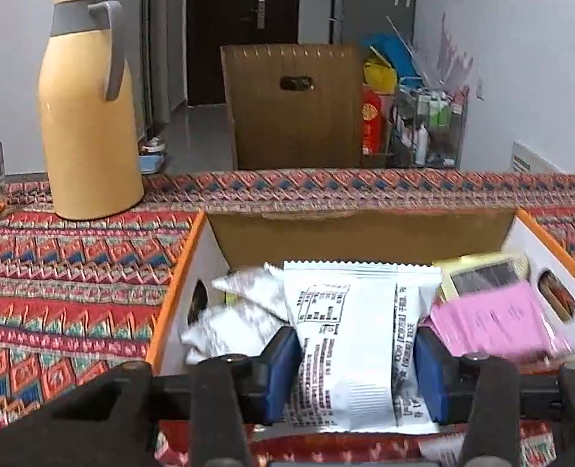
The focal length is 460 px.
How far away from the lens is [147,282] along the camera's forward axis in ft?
1.492

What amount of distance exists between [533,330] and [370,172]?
0.458 metres

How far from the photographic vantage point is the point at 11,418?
284 mm

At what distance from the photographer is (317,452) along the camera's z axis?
10.52 inches

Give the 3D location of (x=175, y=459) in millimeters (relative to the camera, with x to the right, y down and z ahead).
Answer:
(-78, 146, 266)

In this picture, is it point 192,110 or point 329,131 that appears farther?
point 192,110

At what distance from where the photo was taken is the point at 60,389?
1.033 feet

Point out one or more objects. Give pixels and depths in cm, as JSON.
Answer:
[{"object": "pink packet", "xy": [499, 319], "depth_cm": 29.2}, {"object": "yellow jug", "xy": [87, 111], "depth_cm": 53.0}, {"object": "table", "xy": [35, 258], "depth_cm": 49.7}, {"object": "open cardboard box", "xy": [358, 233], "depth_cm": 44.5}]

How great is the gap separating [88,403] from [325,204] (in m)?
0.546

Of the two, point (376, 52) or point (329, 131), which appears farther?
point (376, 52)

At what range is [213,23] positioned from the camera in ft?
14.591

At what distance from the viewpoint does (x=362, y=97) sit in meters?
1.232

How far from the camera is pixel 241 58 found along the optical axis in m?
1.145

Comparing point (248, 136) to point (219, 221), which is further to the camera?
point (248, 136)

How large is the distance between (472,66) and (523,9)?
1.734 ft

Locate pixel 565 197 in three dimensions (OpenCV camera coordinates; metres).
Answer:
(0.449, -0.058, 0.641)

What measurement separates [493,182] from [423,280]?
607 mm

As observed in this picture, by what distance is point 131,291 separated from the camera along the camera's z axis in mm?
439
